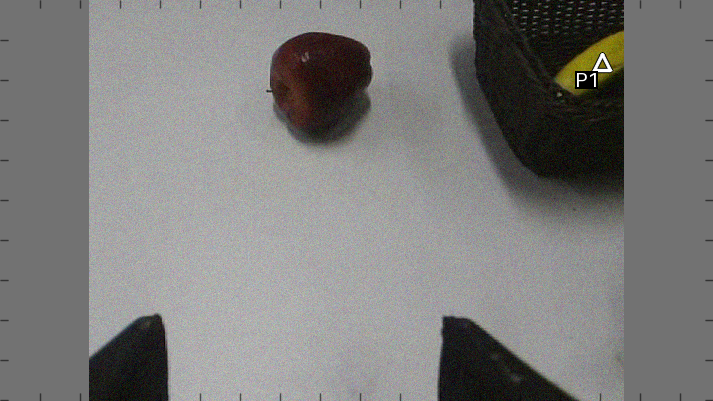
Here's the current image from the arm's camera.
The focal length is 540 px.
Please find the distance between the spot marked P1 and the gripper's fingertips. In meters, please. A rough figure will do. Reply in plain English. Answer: Approximately 0.42 m.
